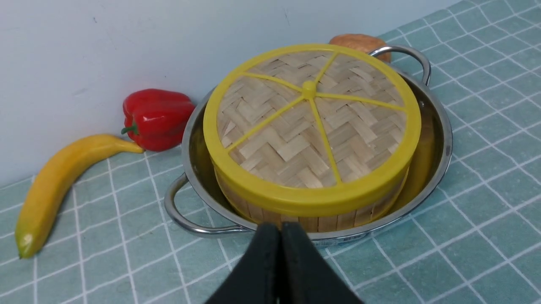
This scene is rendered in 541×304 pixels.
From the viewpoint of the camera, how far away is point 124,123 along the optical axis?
0.53 metres

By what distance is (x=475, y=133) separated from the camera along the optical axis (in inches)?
18.37

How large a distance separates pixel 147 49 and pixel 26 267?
0.28m

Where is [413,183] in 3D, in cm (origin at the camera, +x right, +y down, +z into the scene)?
(13.7, 2.6, 37.1)

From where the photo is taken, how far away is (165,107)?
1.569ft

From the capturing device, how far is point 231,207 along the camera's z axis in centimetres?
40.2

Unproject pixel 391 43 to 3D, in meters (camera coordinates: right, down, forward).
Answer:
(0.190, -0.181, 0.608)

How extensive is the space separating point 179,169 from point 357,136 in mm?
235

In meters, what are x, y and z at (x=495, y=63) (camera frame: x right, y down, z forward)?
(0.321, -0.135, 0.550)

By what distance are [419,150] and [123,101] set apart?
0.37 m

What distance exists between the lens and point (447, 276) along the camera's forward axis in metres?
0.35

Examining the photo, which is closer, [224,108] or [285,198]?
[285,198]

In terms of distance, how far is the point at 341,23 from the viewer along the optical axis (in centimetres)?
57.5

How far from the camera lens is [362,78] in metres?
0.41

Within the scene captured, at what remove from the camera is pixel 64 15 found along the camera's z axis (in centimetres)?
40.7

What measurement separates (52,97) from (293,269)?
0.47 m

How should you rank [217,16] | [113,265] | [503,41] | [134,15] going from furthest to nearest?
[503,41], [217,16], [134,15], [113,265]

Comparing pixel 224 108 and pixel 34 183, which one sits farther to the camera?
pixel 34 183

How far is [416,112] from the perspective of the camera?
1.263 ft

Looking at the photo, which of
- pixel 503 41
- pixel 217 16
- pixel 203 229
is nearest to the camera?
pixel 203 229

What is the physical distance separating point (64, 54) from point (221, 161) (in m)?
0.23

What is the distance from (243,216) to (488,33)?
494 mm

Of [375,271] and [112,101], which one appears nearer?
[375,271]
